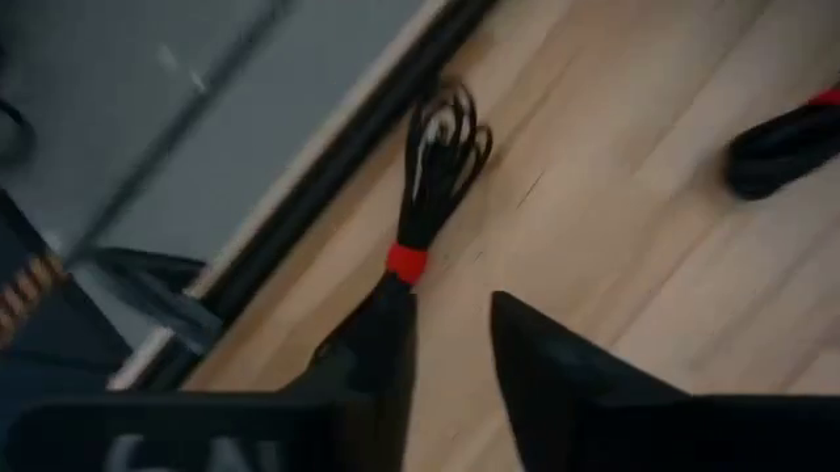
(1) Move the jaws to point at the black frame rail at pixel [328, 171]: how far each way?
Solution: left by 6.7 centimetres, up by 0.8 centimetres
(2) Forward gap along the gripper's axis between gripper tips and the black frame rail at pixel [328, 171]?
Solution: approx. 15.4 centimetres
